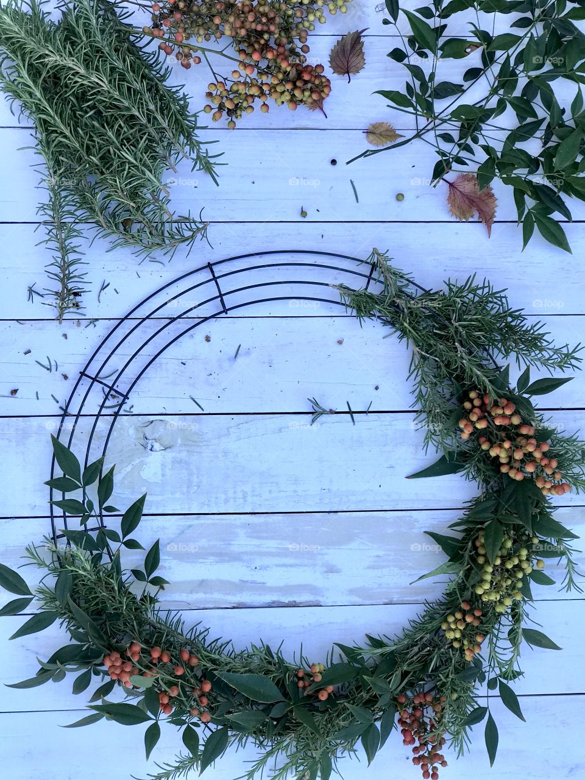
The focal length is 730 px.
A grasp on the serrated dried leaf at 471,200 requires a jaw opening of about 3 centimetres.
